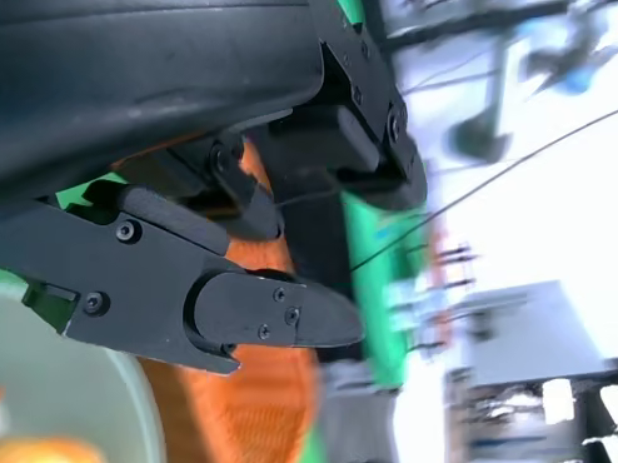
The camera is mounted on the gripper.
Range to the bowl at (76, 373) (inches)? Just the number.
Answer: 10.2
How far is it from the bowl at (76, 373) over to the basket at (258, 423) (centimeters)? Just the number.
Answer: 26.3
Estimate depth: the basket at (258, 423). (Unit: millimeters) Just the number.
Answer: 484
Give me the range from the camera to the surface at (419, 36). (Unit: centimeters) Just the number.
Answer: 77.8
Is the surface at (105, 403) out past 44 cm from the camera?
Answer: No
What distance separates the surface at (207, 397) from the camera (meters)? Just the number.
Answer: 0.330
